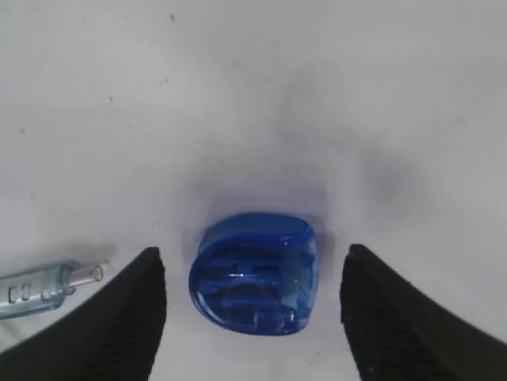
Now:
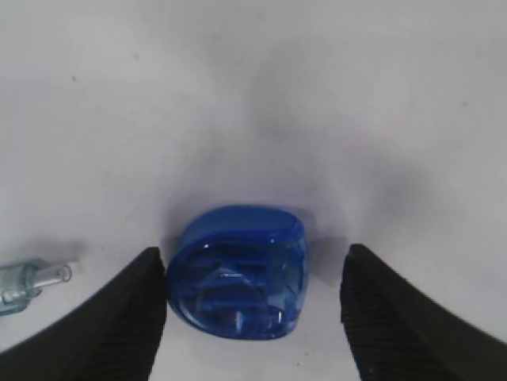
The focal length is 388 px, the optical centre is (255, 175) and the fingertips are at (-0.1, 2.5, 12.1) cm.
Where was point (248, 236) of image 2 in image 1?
[264, 239]
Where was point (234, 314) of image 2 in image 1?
[251, 312]
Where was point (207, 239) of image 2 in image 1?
[225, 241]
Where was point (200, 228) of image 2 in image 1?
[219, 232]
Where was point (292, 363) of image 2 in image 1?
[306, 359]
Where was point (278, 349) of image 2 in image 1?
[292, 345]
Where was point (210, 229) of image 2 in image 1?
[228, 233]
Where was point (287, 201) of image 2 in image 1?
[299, 207]
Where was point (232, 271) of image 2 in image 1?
[249, 272]
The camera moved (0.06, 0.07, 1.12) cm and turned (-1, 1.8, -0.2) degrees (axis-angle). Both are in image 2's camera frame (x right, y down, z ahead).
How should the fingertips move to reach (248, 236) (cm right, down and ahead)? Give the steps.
Match in image 1: (264, 239)
Lens distortion: small
Corrected for the turn = (264, 239) rotated by (1, -1.8, 0.2) degrees = (252, 232)
Parallax in x = 252 - 248 = 4 px, too small to triangulate
Depth ≈ 10.7 cm
Right of the camera = (x - centre x) * depth / focal length = (248 - 255) * 10.7 / 388 = -0.2 cm
Down from the camera = (y - centre y) * depth / focal length = (236 - 175) * 10.7 / 388 = 1.7 cm
From the fingertips = (right, down, depth) - fingertips = (-0.2, 1.7, 10.7) - (-0.1, 2.5, 12.1) = (-0.1, -0.8, -1.4) cm
Between the fingers? maybe
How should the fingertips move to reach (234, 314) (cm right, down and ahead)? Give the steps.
Match in image 1: (251, 312)
Lens distortion: small
Corrected for the turn = (251, 312) rotated by (1, -1.8, 0.2) degrees = (238, 305)
Parallax in y = 305 - 314 = -9 px, too small to triangulate
Depth ≈ 11.2 cm
Right of the camera = (x - centre x) * depth / focal length = (234 - 255) * 11.2 / 388 = -0.6 cm
Down from the camera = (y - centre y) * depth / focal length = (314 - 175) * 11.2 / 388 = 4.0 cm
From the fingertips = (right, down, depth) - fingertips = (-0.6, 4.0, 11.2) - (-0.1, 2.5, 12.1) = (-0.5, 1.5, -0.9) cm
Between the fingers? yes
